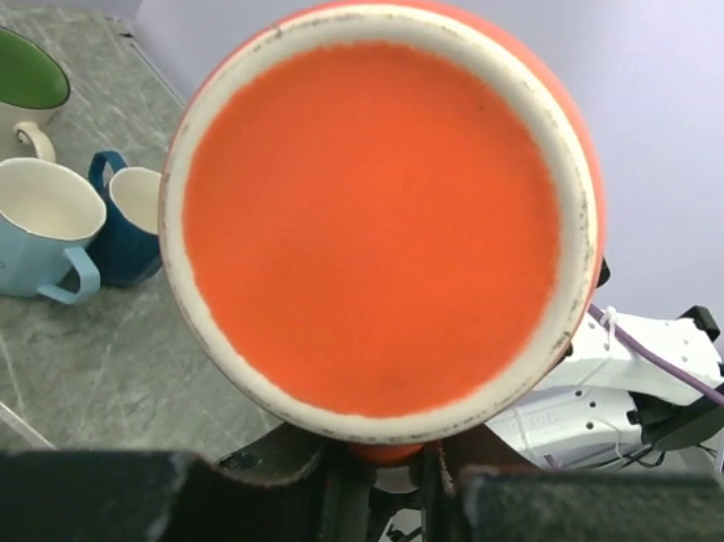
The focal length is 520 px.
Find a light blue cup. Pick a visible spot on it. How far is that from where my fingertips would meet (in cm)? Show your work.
Where the fingertips would meet: at (398, 368), depth ≈ 14.9 cm
Light blue cup: at (50, 208), depth ≈ 43.3 cm
Forward = object depth − fingertip depth = 43.3 − 14.9 = 28.4 cm
Right of the fingertips ≈ -30.8 cm
Down from the fingertips ≈ -10.2 cm
Distance = √(forward² + right² + down²) = √(28.4² + (-30.8)² + (-10.2)²) = 43.1 cm
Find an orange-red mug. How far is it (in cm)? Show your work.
Position in the image: (382, 228)
Opposite edges: (161, 221), (602, 221)
Size in the image = 602 − 161 = 441 px
True size ≈ 6.6 cm
Distance = focal length × true size / size in the image = 520 × 6.6 / 441 = 7.8 cm
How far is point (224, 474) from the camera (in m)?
0.041
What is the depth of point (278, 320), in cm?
7.9
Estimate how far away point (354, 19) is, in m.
0.069
